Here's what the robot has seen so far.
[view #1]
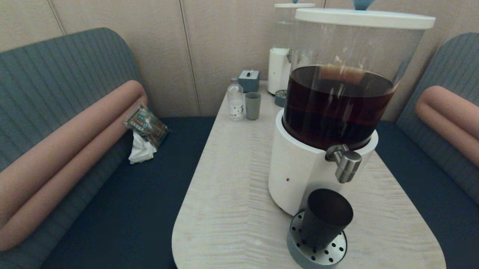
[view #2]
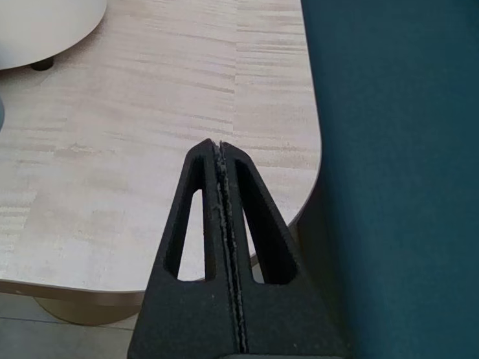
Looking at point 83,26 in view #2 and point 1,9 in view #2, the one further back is point 83,26 in view #2.
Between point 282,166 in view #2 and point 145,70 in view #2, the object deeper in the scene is point 145,70 in view #2.
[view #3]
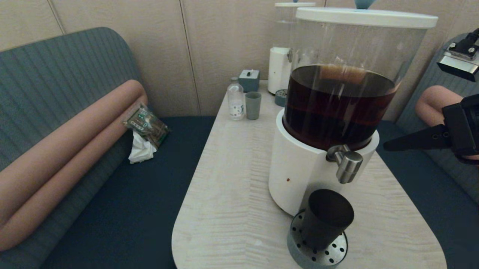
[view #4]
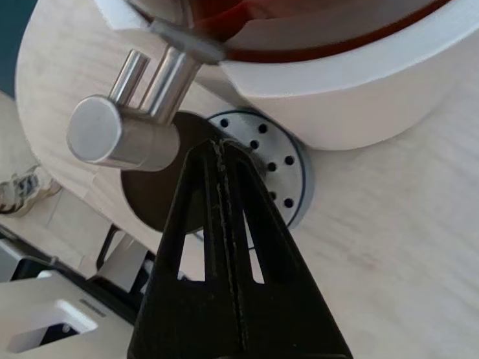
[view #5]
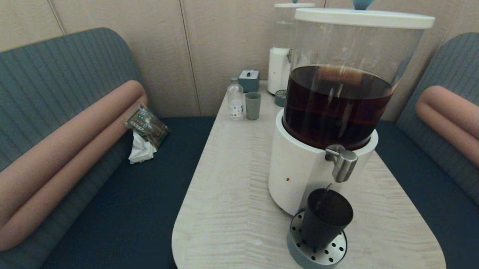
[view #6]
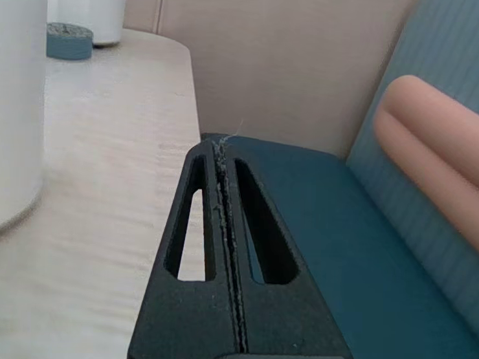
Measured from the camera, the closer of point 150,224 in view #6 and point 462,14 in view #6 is point 150,224 in view #6.
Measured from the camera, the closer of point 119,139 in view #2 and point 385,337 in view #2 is point 119,139 in view #2.
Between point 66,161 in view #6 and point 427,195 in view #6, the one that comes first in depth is point 66,161 in view #6.
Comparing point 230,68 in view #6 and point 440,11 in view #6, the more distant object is point 230,68 in view #6.
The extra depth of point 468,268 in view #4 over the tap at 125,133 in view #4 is 8.0 in.
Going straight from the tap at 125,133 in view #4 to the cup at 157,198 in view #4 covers 4.1 in.
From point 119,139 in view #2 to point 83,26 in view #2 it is 4.9 in.
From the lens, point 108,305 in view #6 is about 13.9 in away.
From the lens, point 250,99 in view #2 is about 13.7 in away.
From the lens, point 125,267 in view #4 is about 39.7 in away.
